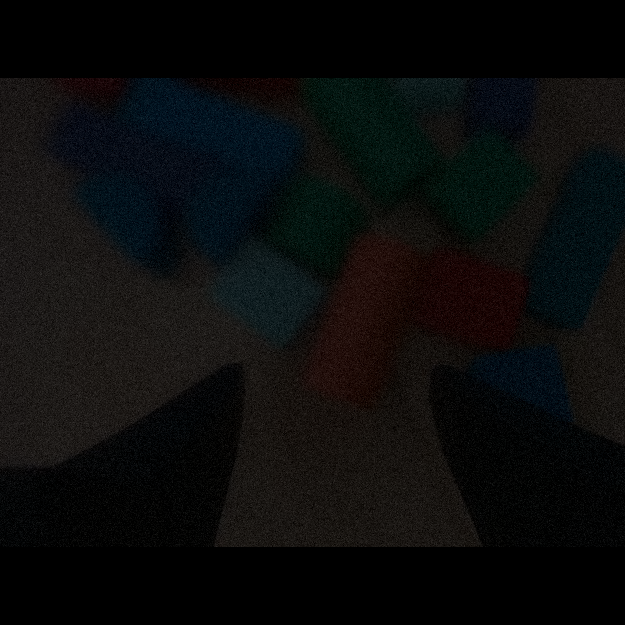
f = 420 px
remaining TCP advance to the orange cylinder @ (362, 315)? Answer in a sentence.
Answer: For the fingertips to be even with the orange cylinder @ (362, 315), the arm must advance 44 millimetres.
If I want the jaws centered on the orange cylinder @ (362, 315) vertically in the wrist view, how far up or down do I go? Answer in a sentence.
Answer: In the wrist view, the vertical jog that puts the tool tip in line with the orange cylinder @ (362, 315) is 5 millimetres up.
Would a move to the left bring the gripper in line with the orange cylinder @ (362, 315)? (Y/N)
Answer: N
